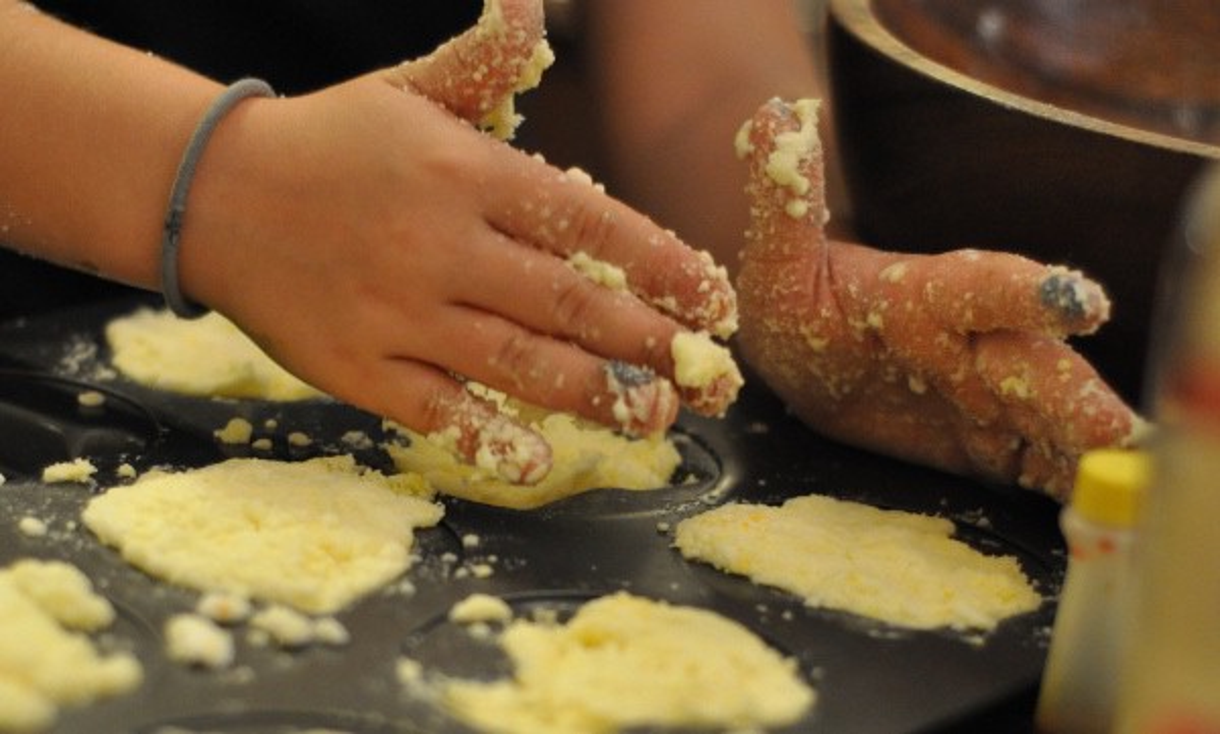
From the lens, the gray bracelet at x=186, y=186 is about 58.9 centimeters away.
In this image, the depth of the bottle cap is roughly 48.7 centimeters.
The camera sees the crumbly dough at x=863, y=562 at a depth of 55.5 centimeters.
The spot at x=45, y=362 has a depth from the camera of 64.8 centimeters.
From the viewpoint of this photo, the spot at x=598, y=17 is 80.3 centimeters away.
